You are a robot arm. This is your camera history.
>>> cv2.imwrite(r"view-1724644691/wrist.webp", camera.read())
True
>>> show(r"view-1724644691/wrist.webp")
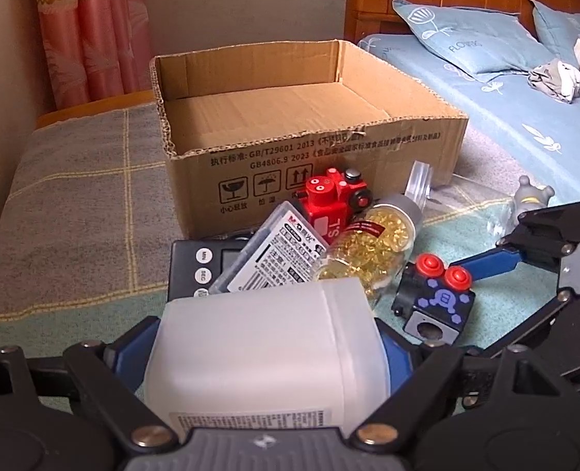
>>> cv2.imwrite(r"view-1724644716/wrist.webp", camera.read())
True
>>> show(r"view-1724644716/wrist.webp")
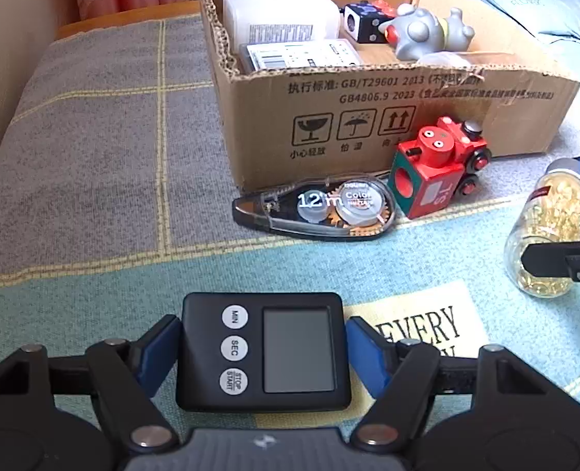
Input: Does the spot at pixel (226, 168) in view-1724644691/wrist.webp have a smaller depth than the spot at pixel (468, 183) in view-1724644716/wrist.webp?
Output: No.
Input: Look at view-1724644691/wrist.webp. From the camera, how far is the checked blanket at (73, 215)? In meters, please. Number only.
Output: 0.289
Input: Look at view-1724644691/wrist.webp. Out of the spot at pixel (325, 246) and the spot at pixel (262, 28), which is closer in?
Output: spot at pixel (325, 246)
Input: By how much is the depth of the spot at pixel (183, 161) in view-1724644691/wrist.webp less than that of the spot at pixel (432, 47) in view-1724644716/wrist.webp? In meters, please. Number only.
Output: 0.041
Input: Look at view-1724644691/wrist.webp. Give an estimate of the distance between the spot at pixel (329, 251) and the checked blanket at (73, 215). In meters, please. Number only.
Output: 0.214
